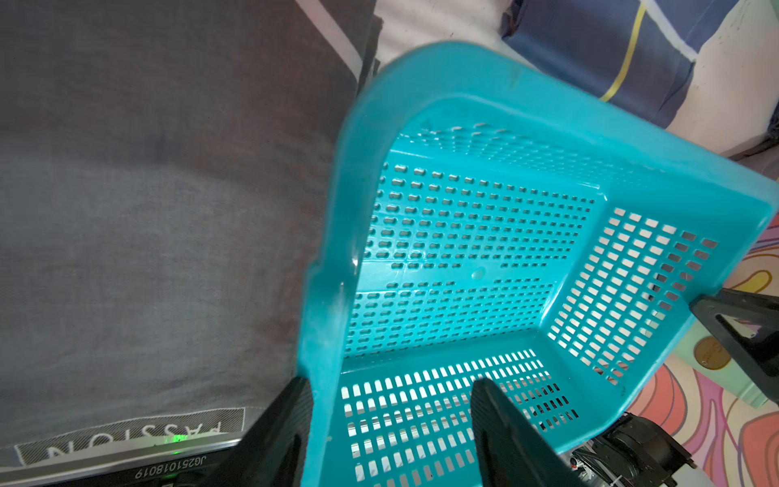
Relative distance to fingertips: is the basket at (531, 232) or the grey cloth at (174, 108) closer?
Answer: grey cloth
